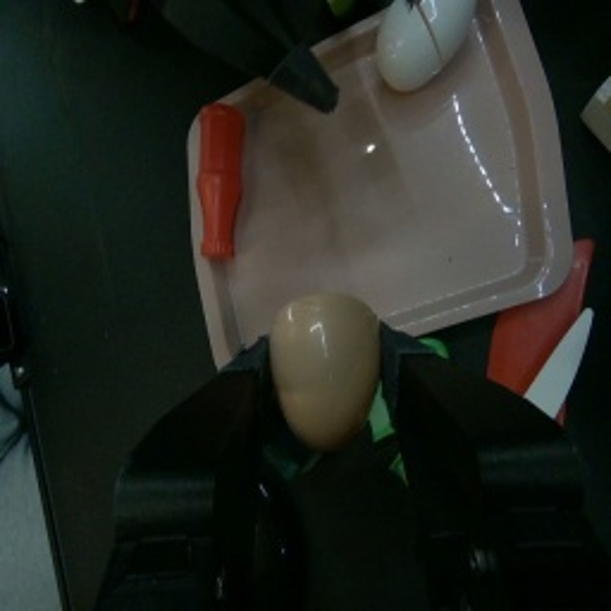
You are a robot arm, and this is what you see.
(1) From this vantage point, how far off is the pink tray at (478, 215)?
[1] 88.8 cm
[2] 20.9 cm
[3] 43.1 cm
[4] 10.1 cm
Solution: [2]
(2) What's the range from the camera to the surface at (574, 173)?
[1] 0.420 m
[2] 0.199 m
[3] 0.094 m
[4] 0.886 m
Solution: [2]
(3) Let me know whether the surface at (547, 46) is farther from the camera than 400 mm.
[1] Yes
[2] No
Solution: [2]
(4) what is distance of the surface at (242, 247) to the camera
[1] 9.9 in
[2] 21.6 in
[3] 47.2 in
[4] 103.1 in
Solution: [1]
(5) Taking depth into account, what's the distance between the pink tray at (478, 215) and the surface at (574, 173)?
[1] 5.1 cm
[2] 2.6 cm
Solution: [1]
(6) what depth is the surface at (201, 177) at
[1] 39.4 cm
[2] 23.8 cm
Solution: [2]
